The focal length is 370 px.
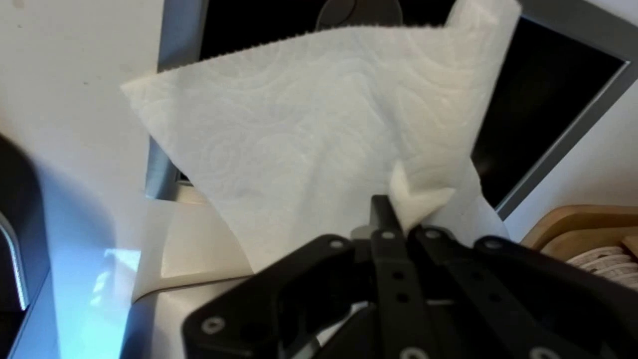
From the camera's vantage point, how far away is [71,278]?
261mm

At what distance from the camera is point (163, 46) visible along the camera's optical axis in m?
0.171

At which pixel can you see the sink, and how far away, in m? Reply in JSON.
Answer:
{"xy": [583, 25], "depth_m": 0.211}

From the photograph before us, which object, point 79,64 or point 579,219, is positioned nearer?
point 79,64

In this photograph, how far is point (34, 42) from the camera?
0.530ft

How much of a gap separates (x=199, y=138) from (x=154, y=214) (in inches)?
2.97

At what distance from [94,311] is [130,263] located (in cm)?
6.9

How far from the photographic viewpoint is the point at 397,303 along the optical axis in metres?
0.086

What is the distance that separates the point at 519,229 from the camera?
0.330m

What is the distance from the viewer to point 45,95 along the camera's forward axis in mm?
177

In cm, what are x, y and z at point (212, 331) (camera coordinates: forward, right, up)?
(8.3, -2.5, -3.4)

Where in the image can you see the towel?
(298,130)

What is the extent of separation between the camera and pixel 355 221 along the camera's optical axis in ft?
0.571

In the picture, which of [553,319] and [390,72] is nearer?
[553,319]

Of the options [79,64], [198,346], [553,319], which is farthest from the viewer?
[79,64]

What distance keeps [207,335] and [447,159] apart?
11.6cm

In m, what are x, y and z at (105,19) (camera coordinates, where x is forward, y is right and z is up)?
(0.161, -0.095, 0.071)

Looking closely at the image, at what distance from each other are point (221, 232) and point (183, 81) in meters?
0.119

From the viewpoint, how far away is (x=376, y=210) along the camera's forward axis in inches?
5.94
